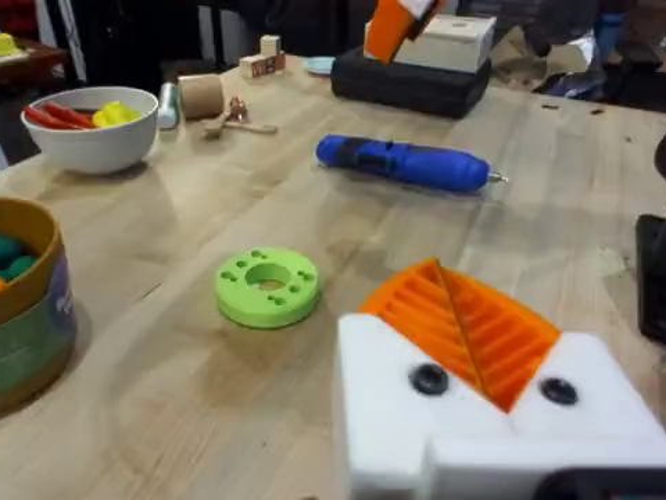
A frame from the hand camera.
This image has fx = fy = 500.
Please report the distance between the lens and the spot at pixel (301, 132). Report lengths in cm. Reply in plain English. 72.8 centimetres or so.
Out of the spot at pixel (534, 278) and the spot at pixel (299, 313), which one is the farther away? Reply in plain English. It would be the spot at pixel (534, 278).
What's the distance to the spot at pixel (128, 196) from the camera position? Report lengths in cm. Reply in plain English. Close to 56.3 centimetres.
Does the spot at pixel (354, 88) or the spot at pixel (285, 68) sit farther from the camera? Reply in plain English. The spot at pixel (285, 68) is the farther one.
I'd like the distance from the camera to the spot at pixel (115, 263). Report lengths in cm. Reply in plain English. That's 46.3 centimetres.
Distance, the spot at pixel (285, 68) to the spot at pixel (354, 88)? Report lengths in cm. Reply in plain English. I get 22.2 centimetres.
